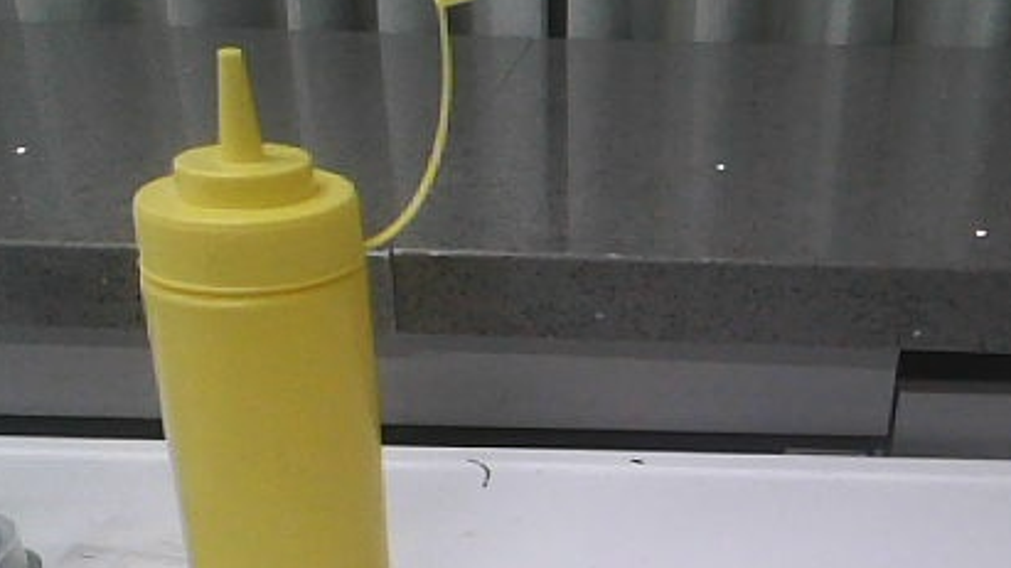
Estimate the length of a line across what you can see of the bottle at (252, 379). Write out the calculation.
Physical size ≈ 6.2 cm
Opposite edges: (157, 388), (375, 368)
Size in pixels = √((375 - 157)² + (388 - 368)²) = 219 px
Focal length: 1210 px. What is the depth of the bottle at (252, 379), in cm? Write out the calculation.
Distance = focal length · physical size / size in pixels = 1210 · 6.2 / 219 = 34.3 cm
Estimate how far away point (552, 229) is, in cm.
54.9
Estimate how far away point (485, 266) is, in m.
0.514
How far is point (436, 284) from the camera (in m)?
0.518
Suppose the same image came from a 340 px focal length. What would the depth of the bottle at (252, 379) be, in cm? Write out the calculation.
Distance = focal length · physical size / size in pixels = 340 · 6.2 / 219 = 9.6 cm
